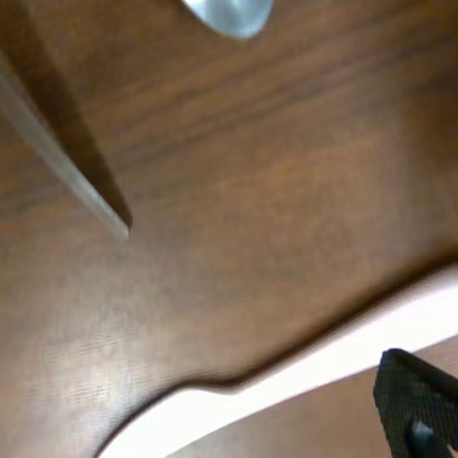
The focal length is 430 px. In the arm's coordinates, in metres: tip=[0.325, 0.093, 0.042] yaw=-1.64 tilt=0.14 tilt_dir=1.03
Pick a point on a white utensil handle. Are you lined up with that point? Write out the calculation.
White utensil handle: pixel (452, 301)
Where the gripper would land: (198, 264)
Gap right in the image ≈ 0.080 m
Gap up in the image ≈ -0.006 m
Image right, in the arm's axes = (cos(yaw), sin(yaw)) = (cos(-1.64), sin(-1.64)) = (-0.069, -0.998)
Image up, in the arm's axes = (-sin(yaw), cos(yaw)) = (0.998, -0.069)
Move = gap right × image right + gap up × image up = 0.080 × (-0.069, -0.998) + (-0.006) × (0.998, -0.069) = (-0.012, -0.079) m
New position = tip + move = (0.325, 0.093) + (-0.012, -0.079) = (0.313, 0.014) m
Length of the move = √((-0.012)² + (-0.079)²) = 0.080 m
Lined up (within 0.02 m)? 0.080 ≥ 0.02, so no
